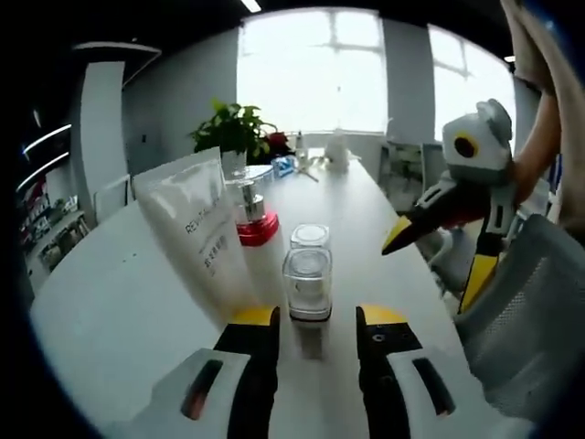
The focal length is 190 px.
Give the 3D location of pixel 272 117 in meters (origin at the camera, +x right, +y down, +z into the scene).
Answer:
(-0.448, -1.242, 1.977)

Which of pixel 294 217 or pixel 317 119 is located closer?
pixel 294 217

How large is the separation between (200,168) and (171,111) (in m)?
2.91

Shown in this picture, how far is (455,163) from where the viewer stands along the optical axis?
0.15m

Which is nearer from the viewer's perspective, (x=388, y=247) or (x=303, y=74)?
(x=388, y=247)

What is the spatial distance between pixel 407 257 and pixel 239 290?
0.911 feet

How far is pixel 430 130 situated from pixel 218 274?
98.95 inches

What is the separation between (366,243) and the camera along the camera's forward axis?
0.33 metres

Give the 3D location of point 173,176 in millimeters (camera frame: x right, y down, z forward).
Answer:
(-53, -18, 58)

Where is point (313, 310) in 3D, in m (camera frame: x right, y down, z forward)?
(0.001, 0.053, 0.112)

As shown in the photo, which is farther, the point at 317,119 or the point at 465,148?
the point at 317,119

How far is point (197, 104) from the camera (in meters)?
1.78

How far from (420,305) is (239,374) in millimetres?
234

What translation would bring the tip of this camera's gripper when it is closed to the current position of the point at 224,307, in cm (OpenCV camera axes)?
(-4.2, -0.8, -3.8)

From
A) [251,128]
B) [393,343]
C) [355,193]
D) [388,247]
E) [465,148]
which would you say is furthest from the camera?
[251,128]

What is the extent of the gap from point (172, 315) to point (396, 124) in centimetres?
235.7

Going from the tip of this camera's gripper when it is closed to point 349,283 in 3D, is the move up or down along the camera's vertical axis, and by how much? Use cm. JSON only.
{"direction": "down", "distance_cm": 3.1}

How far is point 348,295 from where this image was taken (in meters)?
0.23

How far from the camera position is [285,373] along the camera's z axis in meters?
0.14

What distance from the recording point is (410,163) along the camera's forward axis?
5.763 ft

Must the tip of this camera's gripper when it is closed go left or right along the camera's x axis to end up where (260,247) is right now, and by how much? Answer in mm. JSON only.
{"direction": "left", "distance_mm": 33}

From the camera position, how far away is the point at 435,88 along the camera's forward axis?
152.2cm

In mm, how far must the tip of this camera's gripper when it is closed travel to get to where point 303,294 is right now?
20

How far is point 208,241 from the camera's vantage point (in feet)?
0.26

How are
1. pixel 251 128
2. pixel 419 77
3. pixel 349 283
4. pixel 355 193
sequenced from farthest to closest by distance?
pixel 419 77, pixel 251 128, pixel 355 193, pixel 349 283

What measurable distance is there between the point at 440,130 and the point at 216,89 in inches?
109.50

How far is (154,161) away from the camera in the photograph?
202.9 cm
